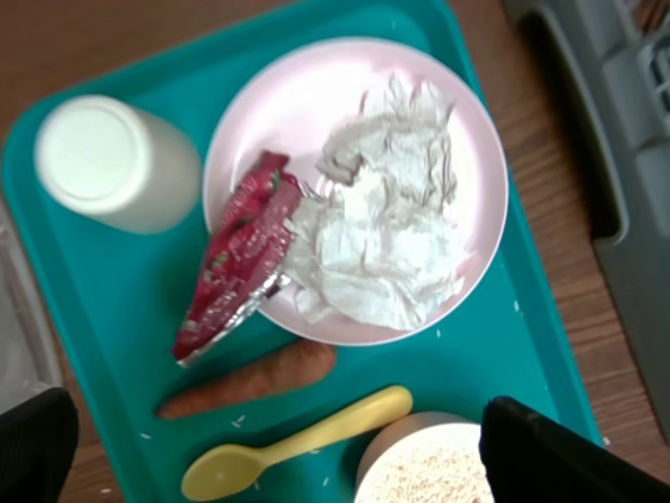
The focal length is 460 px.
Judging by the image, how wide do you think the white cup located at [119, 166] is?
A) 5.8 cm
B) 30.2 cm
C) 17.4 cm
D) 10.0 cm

A)

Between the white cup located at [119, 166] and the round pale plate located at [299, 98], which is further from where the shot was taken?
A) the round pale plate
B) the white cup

A)

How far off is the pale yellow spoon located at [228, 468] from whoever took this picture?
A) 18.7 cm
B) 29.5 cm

B)

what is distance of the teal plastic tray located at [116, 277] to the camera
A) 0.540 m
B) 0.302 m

B)

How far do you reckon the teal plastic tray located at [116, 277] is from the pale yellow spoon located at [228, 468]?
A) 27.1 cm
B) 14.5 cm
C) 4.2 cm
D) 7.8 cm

B)

